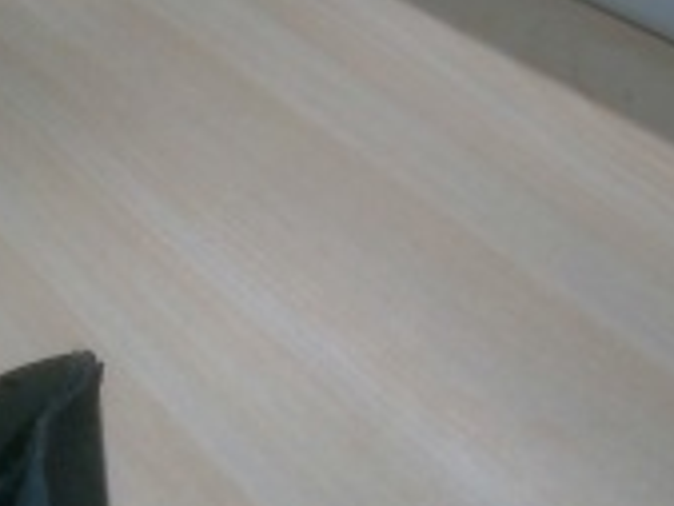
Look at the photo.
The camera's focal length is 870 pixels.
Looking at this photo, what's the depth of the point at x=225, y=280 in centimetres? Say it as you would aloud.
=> Twenty-one centimetres.
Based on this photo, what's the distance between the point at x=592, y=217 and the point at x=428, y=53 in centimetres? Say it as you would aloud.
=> Seven centimetres.
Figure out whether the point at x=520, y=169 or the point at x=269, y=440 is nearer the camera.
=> The point at x=269, y=440.
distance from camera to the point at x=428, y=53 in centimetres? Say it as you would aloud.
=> Twenty-five centimetres.
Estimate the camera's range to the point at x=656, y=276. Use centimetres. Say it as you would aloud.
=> Twenty centimetres.
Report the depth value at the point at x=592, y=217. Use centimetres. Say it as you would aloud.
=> Twenty-one centimetres.
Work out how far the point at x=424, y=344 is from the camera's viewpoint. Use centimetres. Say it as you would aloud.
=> Nineteen centimetres.
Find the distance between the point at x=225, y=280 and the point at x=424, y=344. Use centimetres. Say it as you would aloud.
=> Five centimetres.
